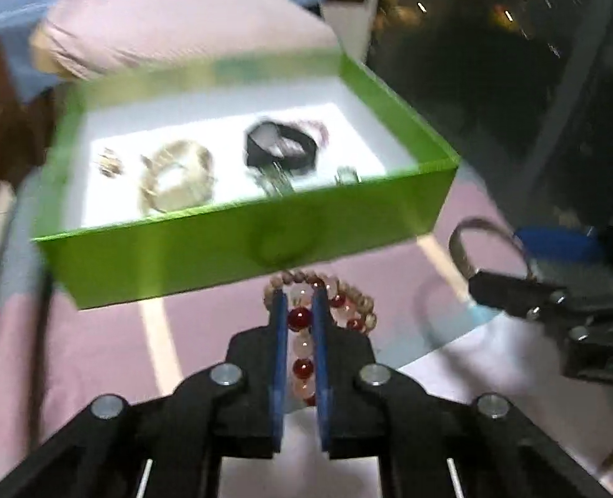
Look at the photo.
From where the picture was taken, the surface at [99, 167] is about 310 millimeters away.
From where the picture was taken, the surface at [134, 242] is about 197 millimeters away.
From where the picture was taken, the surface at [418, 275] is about 274 millimeters away.
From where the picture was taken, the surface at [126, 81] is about 306 millimeters away.
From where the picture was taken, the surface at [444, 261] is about 286 millimeters away.
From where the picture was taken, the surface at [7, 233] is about 215 millimeters away.
